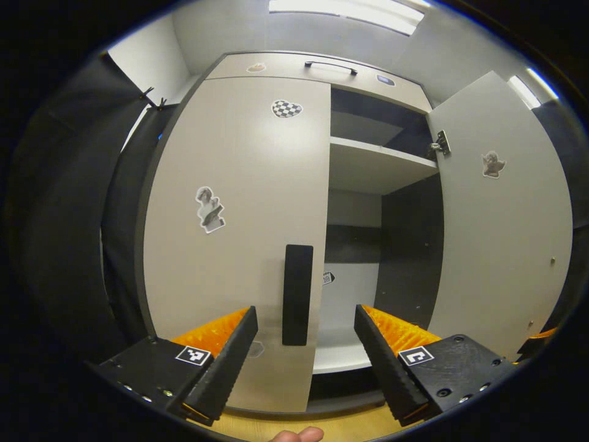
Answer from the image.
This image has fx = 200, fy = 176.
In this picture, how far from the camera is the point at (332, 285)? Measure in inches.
19.7
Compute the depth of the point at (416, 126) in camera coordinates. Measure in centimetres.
33.7
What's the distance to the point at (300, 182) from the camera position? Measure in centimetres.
24.3
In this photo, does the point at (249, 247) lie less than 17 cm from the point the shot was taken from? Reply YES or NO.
NO
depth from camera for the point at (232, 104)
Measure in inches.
9.9
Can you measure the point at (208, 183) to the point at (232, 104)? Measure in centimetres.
15.8
